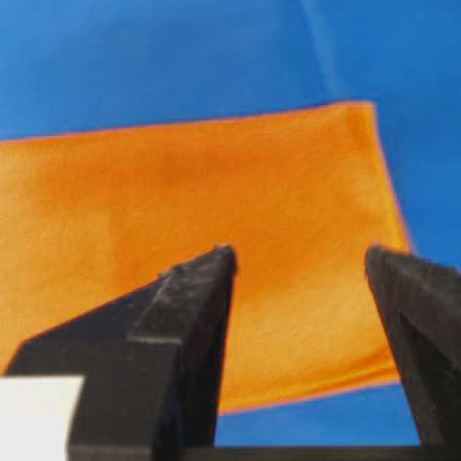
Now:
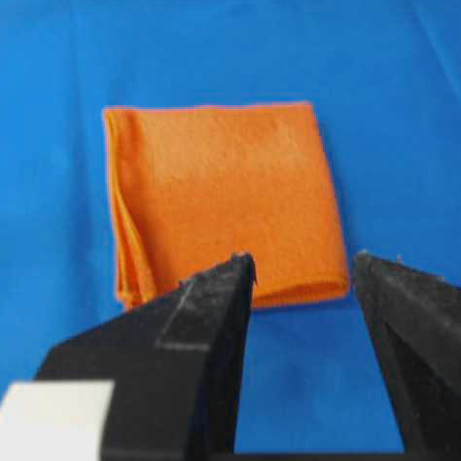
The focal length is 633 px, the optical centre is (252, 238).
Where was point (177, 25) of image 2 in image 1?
out of view
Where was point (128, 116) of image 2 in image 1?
out of view
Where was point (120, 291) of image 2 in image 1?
out of view
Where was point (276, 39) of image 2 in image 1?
[101, 18]
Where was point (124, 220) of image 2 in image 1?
out of view
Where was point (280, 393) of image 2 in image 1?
out of view
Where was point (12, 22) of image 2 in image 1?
out of view
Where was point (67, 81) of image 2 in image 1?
out of view
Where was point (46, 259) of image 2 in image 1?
out of view
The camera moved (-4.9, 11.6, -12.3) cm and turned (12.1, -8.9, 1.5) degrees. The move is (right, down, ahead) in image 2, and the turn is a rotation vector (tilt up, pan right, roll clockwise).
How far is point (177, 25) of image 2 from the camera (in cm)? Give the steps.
In image 1: out of view, so can't triangulate
Estimated depth ≈ 51.4 cm
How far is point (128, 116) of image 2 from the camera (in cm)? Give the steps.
In image 1: out of view, so can't triangulate
Estimated depth ≈ 43.3 cm
